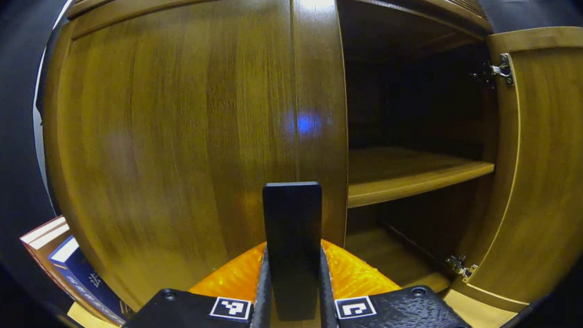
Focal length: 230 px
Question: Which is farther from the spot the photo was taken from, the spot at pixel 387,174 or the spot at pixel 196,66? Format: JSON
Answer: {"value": "spot at pixel 387,174"}

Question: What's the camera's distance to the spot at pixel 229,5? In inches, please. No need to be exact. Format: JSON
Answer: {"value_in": 4}

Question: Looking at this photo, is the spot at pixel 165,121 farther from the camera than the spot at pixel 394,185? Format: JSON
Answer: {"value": false}

